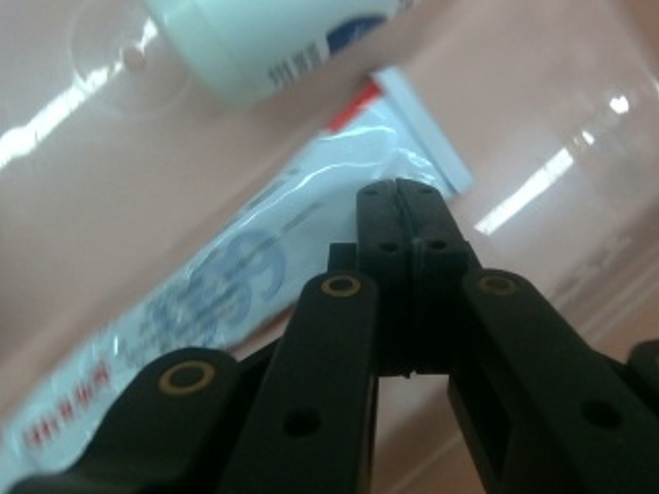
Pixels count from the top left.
(1) Of point <176, 318> and point <398, 365>, which has the smaller depth?
Solution: Point <398, 365>.
(2) Tell me the distance from the camera to point <118, 365>.
Solution: Roughly 4.2 inches.
(3) Find the depth of point <184, 299>.
Solution: Roughly 4.2 inches.
(4) Find the depth of point <334, 130>.
Solution: Roughly 4.2 inches.
(5) how far between point <334, 130> and point <118, 365>
Solution: Roughly 2.9 inches.
(6) How far from the camera would you say point <421, 56> is?
Solution: Roughly 4.1 inches.
(7) what is distance of point <147, 87> to the camera
Solution: Roughly 4.2 inches.
